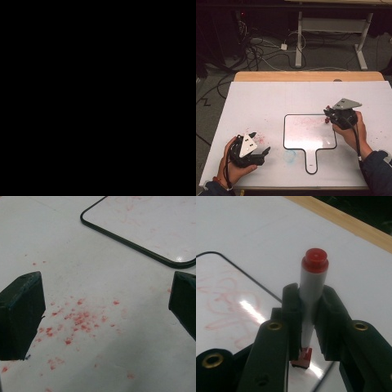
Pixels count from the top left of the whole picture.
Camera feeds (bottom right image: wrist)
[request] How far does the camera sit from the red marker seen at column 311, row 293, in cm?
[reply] About 8.6cm from the camera.
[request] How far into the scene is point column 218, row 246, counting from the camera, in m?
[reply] About 0.244m from the camera.
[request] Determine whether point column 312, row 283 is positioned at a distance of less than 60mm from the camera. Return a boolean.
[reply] False
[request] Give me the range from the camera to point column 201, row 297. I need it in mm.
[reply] Somewhere near 186mm.
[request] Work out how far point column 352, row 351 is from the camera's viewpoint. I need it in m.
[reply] Maybe 0.065m.
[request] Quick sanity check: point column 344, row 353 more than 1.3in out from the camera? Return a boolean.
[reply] True
